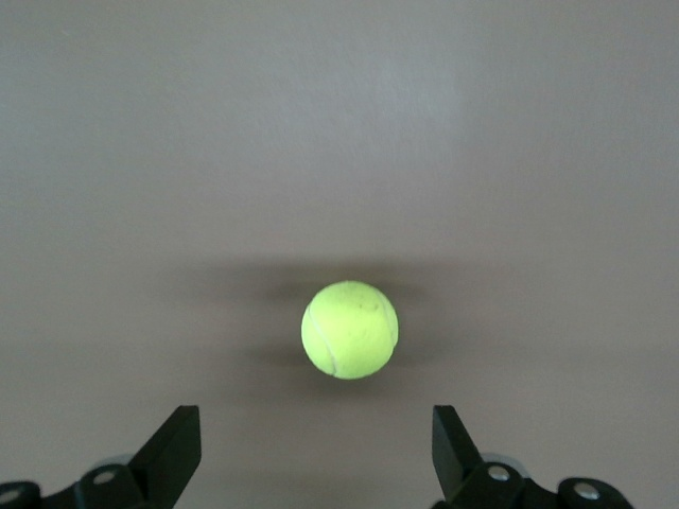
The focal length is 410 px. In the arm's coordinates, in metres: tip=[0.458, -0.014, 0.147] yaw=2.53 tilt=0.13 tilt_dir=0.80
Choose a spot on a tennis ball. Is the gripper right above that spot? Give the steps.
Tennis ball: pixel (350, 323)
Going straight down, the gripper lands at: (330, 318)
Error right in the image ~ 0.014 m
Error up in the image ~ -0.002 m
Image right, in the arm's axes = (cos(yaw), sin(yaw)) = (cos(2.53), sin(2.53)) = (-0.819, 0.574)
Image up, in the arm's axes = (-sin(yaw), cos(yaw)) = (-0.574, -0.819)
Move = error right * image right + error up * image up = 0.014 * (-0.819, 0.574) + (-0.002) * (-0.574, -0.819) = (-0.010, 0.010) m
New position = tip + move = (0.458, -0.014) + (-0.010, 0.010) = (0.448, -0.004) m
Distance to move = sqrt((-0.010)**2 + 0.010**2) = 0.014 m
Lined up (within 0.02 m)? 0.014 < 0.02, so yes
